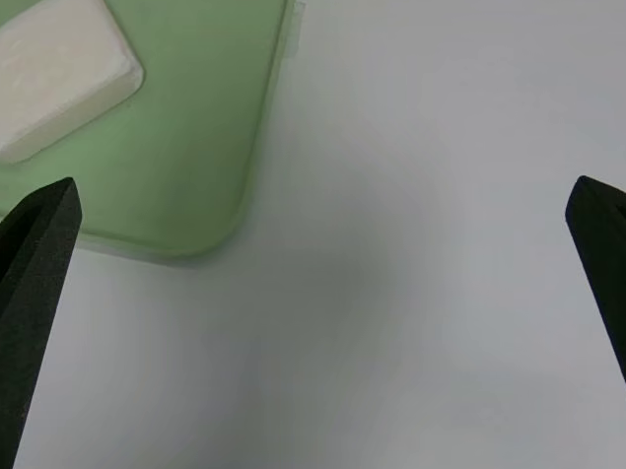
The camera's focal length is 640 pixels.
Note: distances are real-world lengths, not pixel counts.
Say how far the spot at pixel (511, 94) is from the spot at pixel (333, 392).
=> approx. 157 mm
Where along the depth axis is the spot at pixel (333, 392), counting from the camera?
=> approx. 278 mm
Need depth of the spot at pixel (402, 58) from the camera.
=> approx. 306 mm
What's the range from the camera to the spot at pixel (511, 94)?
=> approx. 298 mm
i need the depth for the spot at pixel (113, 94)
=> approx. 300 mm
